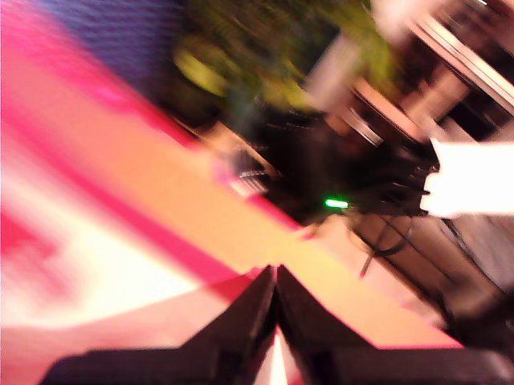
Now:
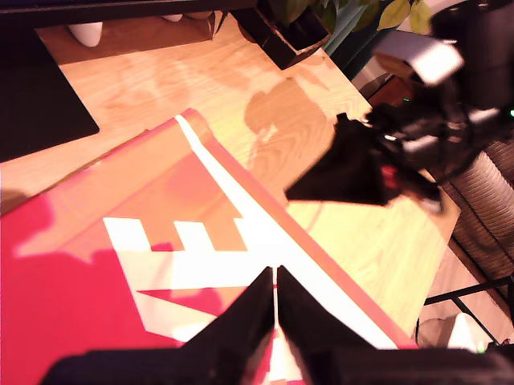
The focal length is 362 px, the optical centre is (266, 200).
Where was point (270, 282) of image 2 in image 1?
on the gripper
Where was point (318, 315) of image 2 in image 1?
on the gripper
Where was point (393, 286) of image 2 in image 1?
hidden
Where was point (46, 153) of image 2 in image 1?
out of view
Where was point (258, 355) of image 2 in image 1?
on the gripper
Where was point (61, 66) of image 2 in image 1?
out of view
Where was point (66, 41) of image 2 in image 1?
out of view
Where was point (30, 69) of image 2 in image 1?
out of view
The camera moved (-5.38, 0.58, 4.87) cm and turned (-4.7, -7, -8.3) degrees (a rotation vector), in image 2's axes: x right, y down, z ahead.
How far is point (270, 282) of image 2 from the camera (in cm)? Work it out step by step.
Same point in image 1: it moves with the camera, so can't triangulate
Depth by eye ≈ 11.6 cm
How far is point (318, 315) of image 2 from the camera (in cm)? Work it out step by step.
Same point in image 1: it moves with the camera, so can't triangulate
Depth by eye ≈ 9.3 cm
